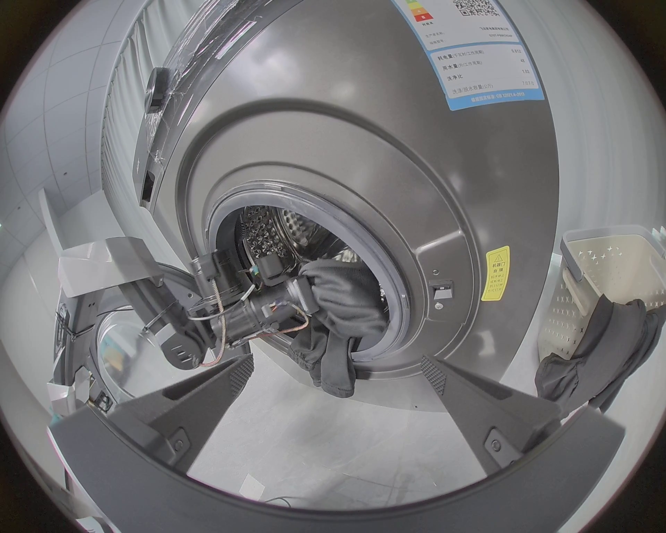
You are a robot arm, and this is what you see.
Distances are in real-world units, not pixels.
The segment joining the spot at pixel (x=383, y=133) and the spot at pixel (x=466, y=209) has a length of seven centimetres.
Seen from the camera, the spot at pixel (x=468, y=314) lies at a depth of fifteen centimetres.
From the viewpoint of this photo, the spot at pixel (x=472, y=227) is eleven centimetres away.
